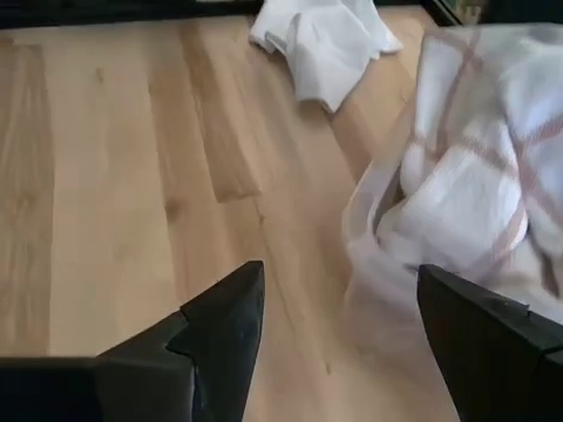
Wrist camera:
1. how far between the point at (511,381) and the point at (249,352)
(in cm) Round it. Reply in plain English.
The distance separating the point at (511,381) and the point at (249,352) is roughly 5 centimetres.
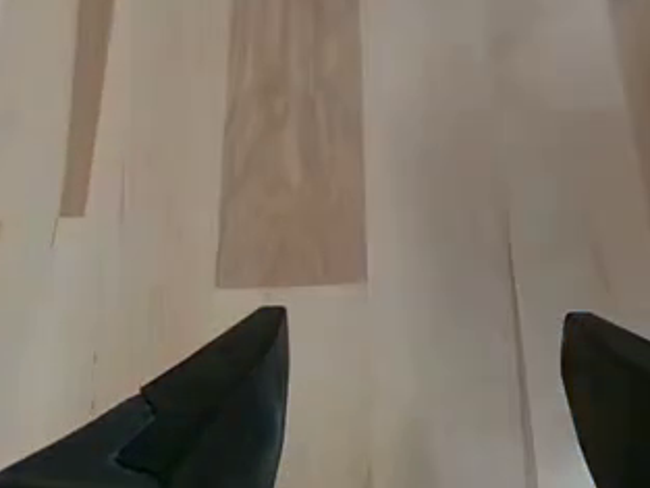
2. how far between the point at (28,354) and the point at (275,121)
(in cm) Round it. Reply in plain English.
The distance separating the point at (28,354) and the point at (275,121) is roughly 10 centimetres.
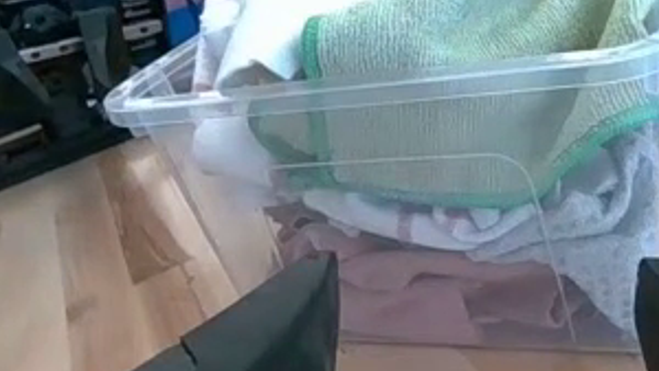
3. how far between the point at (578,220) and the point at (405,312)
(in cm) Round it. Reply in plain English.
The distance separating the point at (578,220) and the point at (405,312) is roughly 11 centimetres.
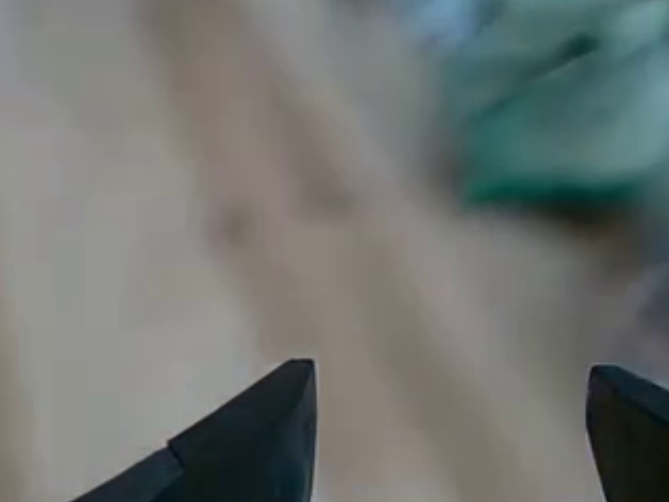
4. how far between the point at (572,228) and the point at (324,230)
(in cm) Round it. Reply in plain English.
The distance separating the point at (572,228) and the point at (324,230) is roughly 13 centimetres.
